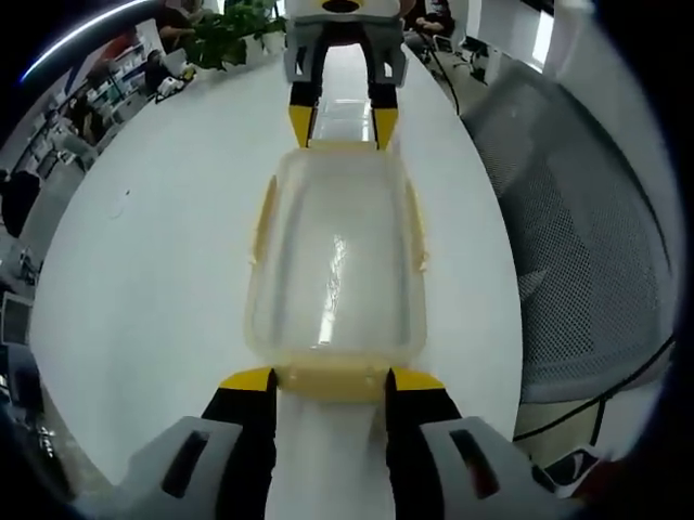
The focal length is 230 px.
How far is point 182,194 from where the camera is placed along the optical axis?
254 millimetres

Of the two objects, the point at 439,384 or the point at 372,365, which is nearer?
the point at 439,384

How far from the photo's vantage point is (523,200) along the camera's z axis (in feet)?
0.701

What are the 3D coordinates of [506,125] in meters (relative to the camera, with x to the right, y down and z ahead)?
(0.248, -0.207, 0.233)

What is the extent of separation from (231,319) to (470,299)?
0.680 feet

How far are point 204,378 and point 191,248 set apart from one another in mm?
138

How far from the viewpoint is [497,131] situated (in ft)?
0.839

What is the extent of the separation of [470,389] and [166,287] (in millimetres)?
309

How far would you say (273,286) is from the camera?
0.174 m

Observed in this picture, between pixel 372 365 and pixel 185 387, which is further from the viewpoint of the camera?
pixel 185 387

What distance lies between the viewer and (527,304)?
0.570 ft

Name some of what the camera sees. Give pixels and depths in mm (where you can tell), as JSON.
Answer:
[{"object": "clear rectangular plastic food container", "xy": [334, 257]}, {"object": "round white table", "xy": [151, 271], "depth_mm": 206}, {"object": "yellow end latch", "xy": [331, 381], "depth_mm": 108}]

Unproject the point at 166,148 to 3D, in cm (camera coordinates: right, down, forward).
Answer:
(-36.7, -23.6, 32.9)

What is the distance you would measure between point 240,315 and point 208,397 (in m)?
0.083

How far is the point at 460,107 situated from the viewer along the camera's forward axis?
0.310 m

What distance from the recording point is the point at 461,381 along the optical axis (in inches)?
5.80

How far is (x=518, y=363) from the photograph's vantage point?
0.477ft

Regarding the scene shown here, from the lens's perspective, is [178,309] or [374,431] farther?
[178,309]
